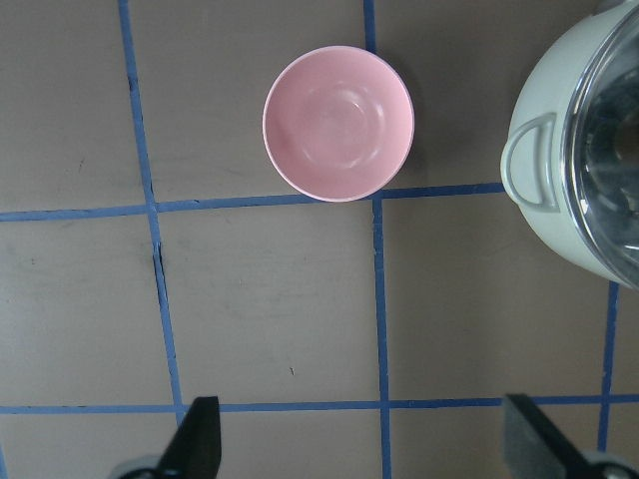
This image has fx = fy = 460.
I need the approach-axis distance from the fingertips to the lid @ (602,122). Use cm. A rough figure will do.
about 25cm
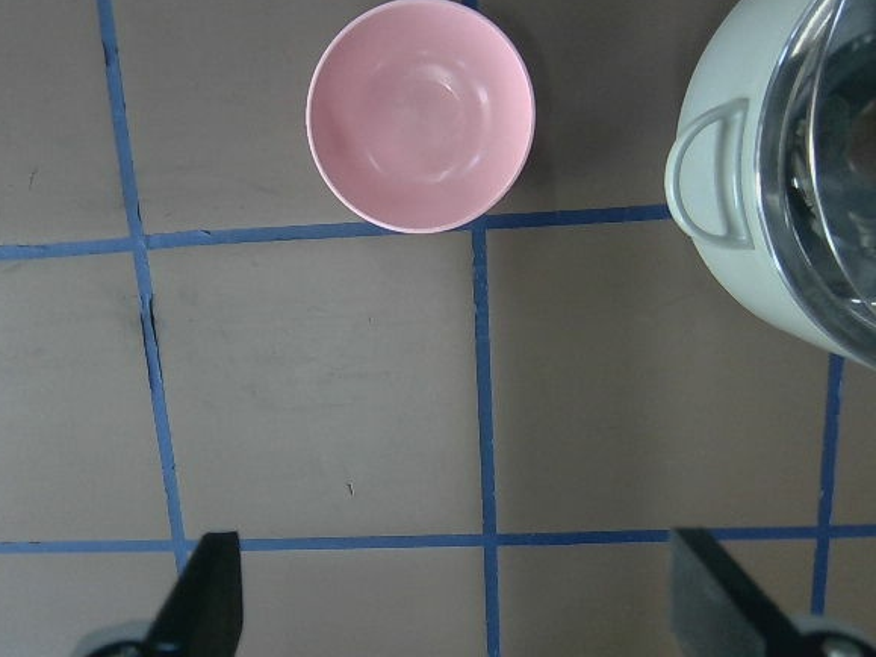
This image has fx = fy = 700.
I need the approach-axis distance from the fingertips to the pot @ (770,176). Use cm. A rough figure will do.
about 18cm
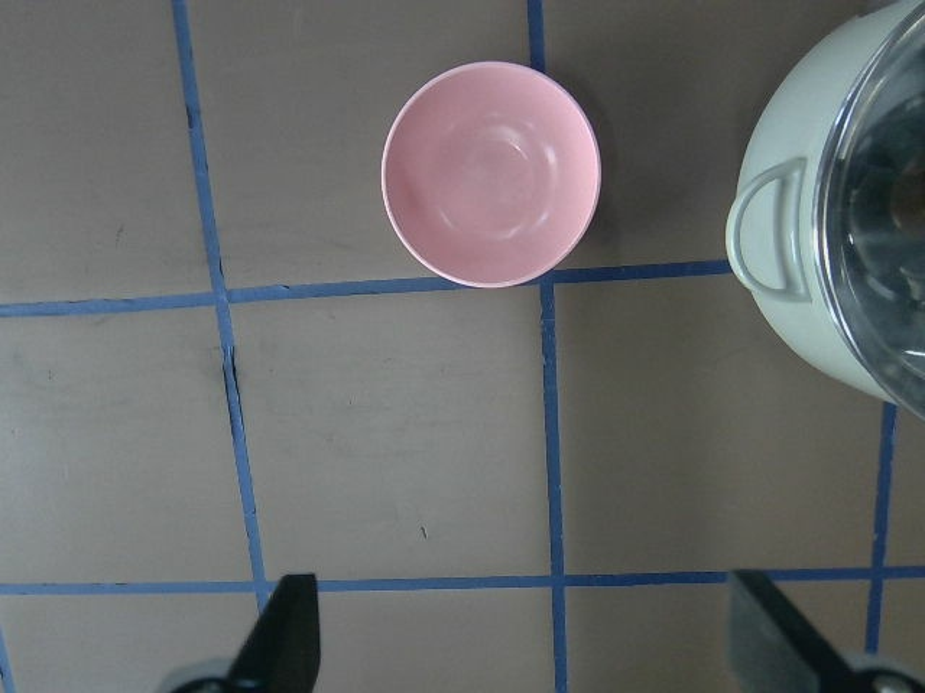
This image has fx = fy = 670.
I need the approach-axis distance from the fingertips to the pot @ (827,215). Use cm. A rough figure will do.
about 18cm
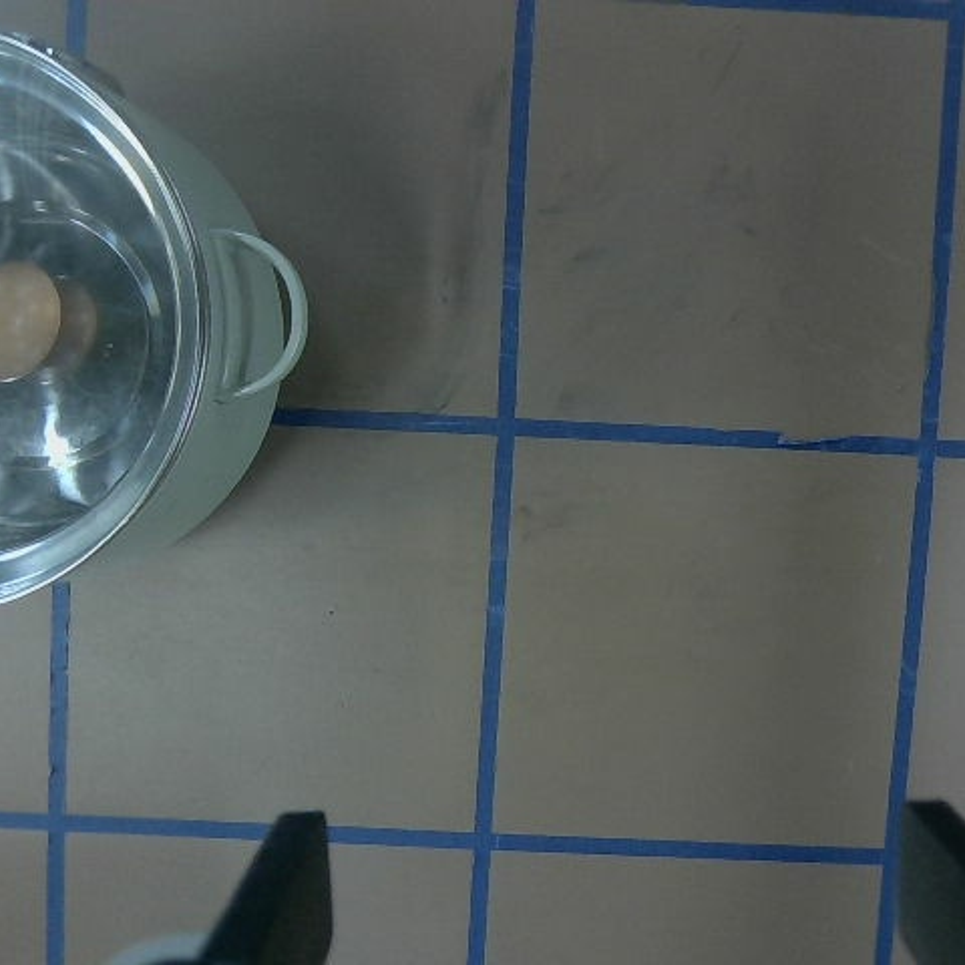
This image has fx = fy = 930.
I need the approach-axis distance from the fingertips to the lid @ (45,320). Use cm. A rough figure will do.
about 30cm
